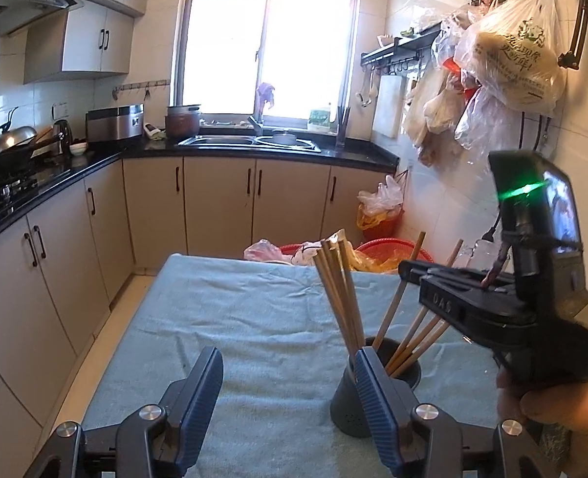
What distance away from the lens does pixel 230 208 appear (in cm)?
153.3

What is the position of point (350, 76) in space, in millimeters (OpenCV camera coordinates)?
(359, -1056, 1721)

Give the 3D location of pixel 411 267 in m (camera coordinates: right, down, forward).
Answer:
(0.100, 0.022, 0.241)

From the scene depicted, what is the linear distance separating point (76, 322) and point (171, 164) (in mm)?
885

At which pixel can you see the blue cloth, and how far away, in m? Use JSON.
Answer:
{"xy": [243, 332], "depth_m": 0.434}

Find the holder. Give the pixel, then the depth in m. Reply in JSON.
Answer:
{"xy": [348, 408], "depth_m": 0.283}

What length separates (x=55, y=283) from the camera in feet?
2.874

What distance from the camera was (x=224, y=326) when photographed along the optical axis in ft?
1.437

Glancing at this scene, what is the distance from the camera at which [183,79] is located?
5.782 feet

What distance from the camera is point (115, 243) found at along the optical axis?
55.13 inches

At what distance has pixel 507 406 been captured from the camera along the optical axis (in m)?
0.132

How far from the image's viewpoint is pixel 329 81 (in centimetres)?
181.9

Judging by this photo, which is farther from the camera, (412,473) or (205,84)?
(205,84)

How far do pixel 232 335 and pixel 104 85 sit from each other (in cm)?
211.9

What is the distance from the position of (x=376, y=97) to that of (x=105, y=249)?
1747 millimetres

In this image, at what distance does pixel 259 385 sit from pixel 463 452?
13.05 inches

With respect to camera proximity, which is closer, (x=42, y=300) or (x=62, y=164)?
(x=42, y=300)

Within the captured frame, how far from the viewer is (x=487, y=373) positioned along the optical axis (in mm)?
393

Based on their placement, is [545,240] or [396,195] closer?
[545,240]
